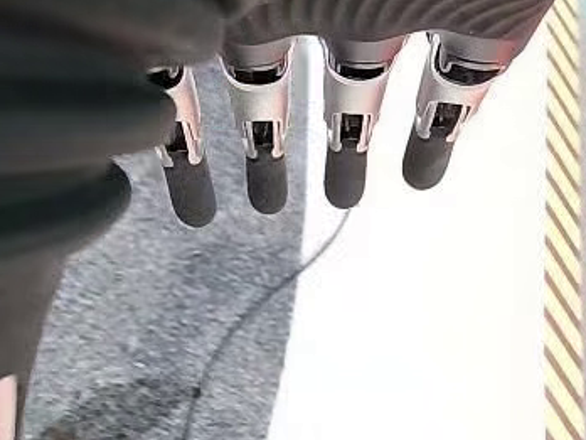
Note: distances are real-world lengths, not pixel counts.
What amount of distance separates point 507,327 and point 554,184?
0.993ft

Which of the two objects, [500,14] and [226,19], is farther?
[500,14]

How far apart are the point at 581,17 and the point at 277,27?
127.4cm

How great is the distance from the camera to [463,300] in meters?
0.788

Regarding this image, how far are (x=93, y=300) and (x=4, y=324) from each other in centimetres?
52.3

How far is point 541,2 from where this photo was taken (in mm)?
109

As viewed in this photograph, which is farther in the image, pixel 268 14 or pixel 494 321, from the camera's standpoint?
pixel 494 321

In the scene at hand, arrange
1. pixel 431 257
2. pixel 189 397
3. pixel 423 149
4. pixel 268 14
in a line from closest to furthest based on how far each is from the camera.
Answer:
pixel 268 14 → pixel 423 149 → pixel 189 397 → pixel 431 257

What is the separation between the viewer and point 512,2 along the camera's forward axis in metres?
0.105

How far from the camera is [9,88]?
50 millimetres

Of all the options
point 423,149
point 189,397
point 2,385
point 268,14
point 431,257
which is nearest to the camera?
point 2,385

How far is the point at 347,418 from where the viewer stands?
63.0 cm

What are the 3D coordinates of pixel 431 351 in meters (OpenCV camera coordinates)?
(0.198, 0.186, 0.729)

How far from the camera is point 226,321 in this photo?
59.8 centimetres

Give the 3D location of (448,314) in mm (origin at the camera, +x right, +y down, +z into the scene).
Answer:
(230, 139, 766)

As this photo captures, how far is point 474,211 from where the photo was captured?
0.861 meters

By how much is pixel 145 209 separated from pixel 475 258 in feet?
1.665

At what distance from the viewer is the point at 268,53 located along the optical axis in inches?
5.08

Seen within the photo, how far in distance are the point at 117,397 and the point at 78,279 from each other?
127mm

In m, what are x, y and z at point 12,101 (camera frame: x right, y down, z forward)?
(-0.025, -0.010, 0.050)

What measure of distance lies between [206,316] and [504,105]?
68.6cm

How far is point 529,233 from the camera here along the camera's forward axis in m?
0.894

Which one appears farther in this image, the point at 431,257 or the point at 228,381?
the point at 431,257
